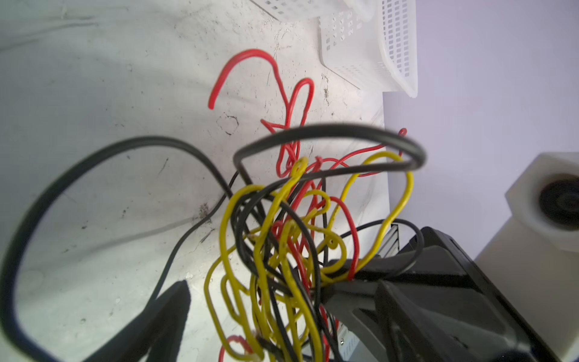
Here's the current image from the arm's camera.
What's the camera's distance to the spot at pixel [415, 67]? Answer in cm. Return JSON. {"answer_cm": 43.0}
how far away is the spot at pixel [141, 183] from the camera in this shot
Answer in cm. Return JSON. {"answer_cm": 14.7}
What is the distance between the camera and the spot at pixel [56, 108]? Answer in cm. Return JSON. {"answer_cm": 11.7}
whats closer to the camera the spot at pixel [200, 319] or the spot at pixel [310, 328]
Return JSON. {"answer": "spot at pixel [310, 328]"}
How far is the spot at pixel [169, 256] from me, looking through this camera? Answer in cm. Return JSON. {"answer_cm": 15.9}
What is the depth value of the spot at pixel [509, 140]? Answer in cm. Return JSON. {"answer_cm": 49.9}
